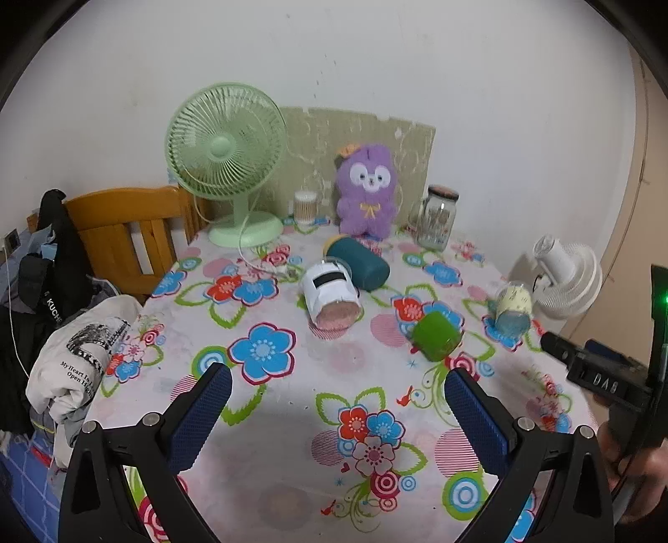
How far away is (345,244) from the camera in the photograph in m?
0.421

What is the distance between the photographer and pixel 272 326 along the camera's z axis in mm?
333

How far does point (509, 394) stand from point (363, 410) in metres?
0.199

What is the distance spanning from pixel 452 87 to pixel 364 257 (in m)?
0.519

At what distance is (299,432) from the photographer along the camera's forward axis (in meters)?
0.221

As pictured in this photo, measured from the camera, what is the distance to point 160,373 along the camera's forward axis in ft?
0.808

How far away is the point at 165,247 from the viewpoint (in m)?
0.612

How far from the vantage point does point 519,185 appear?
1.958 ft

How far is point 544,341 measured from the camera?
17.1 centimetres

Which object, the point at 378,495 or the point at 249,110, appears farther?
the point at 249,110

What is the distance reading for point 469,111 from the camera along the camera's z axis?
0.475 m

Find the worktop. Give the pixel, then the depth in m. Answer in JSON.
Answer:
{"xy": [267, 435], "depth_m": 0.215}

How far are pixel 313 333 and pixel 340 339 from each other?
0.036 metres

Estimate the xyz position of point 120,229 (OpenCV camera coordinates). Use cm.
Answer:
(-64.9, -18.8, 55.1)

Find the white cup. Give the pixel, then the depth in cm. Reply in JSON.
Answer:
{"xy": [332, 299], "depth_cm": 29.7}

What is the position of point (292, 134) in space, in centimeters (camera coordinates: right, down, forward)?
(-10.2, -36.6, 51.2)

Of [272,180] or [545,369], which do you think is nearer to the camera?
[545,369]

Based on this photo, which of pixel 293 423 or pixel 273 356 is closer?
pixel 293 423

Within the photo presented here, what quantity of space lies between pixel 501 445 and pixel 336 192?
2.057ft
